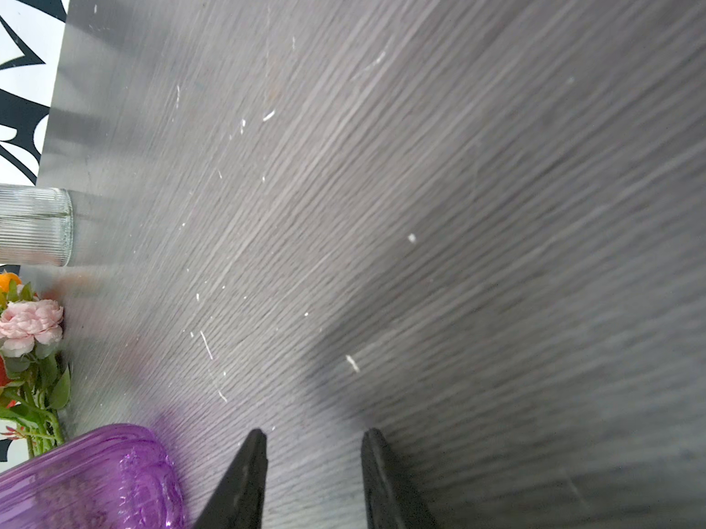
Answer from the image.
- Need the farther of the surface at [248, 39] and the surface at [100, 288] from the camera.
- the surface at [100, 288]
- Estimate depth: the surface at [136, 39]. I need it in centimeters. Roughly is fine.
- 21cm
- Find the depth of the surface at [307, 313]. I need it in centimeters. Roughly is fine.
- 11cm
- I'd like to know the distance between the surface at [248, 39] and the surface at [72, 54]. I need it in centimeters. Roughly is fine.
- 36cm
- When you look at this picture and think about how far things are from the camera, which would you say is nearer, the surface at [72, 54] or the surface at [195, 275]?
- the surface at [195, 275]
